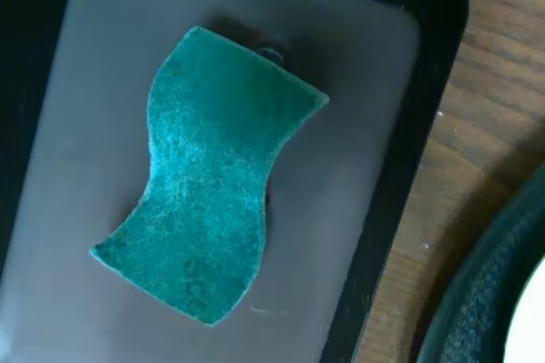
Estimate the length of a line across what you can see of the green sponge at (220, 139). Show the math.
Actual span ≈ 11.2 cm
Edges: (156, 298), (255, 54)
Span in the image = sqrt((255 - 156)^2 + (298 - 54)^2) = 263 px
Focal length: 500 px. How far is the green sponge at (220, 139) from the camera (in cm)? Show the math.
Distance = focal length * actual span / span in the image = 500 * 11.2 / 263 = 21.3 cm
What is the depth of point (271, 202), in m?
0.243
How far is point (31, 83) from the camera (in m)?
0.239
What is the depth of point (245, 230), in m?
0.219
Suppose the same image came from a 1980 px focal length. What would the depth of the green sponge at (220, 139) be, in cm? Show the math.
Distance = focal length * actual span / span in the image = 1980 * 11.2 / 263 = 84.3 cm
